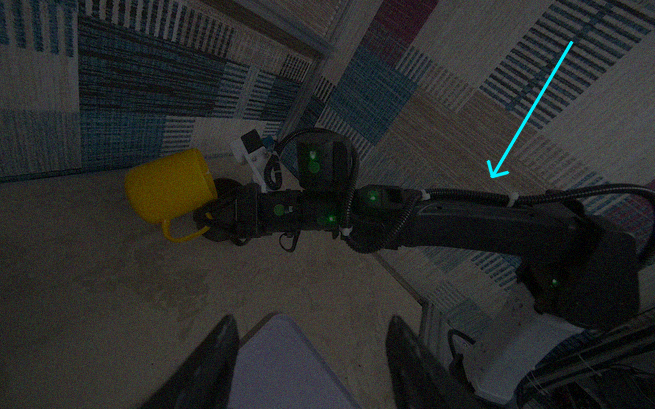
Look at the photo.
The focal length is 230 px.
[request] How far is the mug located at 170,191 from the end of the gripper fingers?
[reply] 282 millimetres
